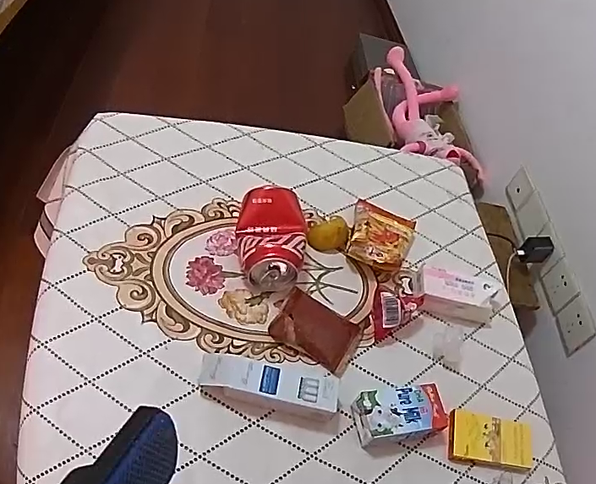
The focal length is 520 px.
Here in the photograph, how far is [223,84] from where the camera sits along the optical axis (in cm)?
150.0

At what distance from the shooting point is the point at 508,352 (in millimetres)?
585

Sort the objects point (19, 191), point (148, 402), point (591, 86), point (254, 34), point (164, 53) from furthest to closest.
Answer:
1. point (254, 34)
2. point (164, 53)
3. point (19, 191)
4. point (591, 86)
5. point (148, 402)

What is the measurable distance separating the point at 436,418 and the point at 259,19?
168.4 cm

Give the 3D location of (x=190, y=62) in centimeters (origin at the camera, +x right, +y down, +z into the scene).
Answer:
(-34.8, -55.4, 153.4)

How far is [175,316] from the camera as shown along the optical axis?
0.518 meters

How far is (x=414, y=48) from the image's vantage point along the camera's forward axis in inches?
67.92

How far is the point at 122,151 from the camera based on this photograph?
0.637m

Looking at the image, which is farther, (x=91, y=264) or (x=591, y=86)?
(x=591, y=86)

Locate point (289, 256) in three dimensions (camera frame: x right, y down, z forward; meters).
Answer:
(-0.009, 0.015, 0.531)

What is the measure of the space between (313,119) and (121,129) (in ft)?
2.974

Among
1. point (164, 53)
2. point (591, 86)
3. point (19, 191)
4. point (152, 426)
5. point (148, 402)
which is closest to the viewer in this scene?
point (152, 426)

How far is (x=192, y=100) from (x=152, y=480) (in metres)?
1.413

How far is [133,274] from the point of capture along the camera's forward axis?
0.535 metres

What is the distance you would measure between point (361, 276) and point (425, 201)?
7.22 inches

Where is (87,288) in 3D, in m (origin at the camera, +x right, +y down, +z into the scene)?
(-0.221, 0.046, 0.511)

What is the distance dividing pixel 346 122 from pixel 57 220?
0.985 metres

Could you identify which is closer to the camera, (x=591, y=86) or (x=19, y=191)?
(x=591, y=86)

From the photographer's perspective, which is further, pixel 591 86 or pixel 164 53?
pixel 164 53

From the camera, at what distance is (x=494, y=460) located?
479 mm

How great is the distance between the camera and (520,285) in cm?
99.1

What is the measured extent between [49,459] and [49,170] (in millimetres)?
905

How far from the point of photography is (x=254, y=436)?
1.504 ft
